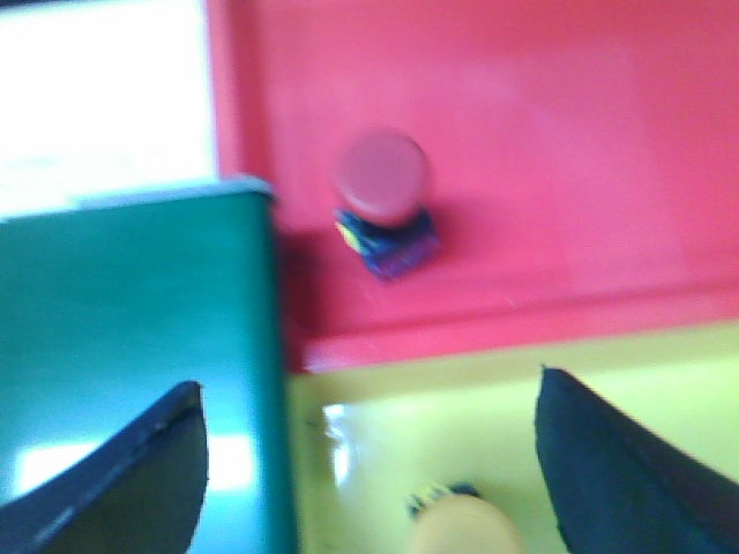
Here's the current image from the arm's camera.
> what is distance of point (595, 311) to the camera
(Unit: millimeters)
241
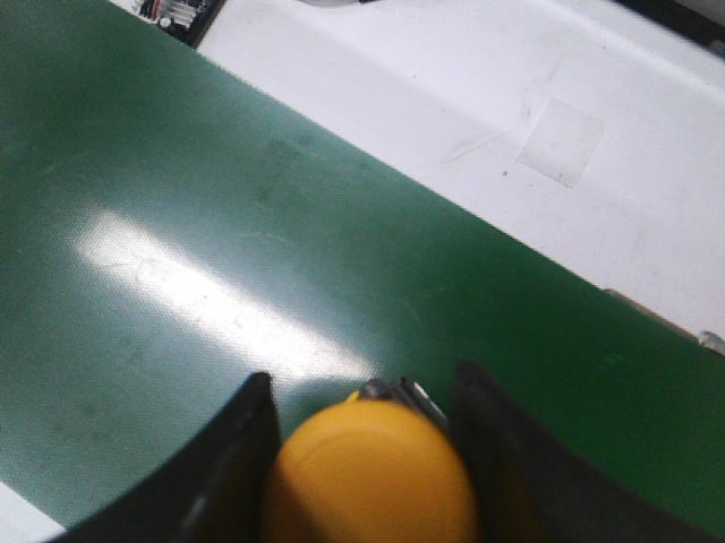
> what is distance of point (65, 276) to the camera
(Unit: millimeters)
181
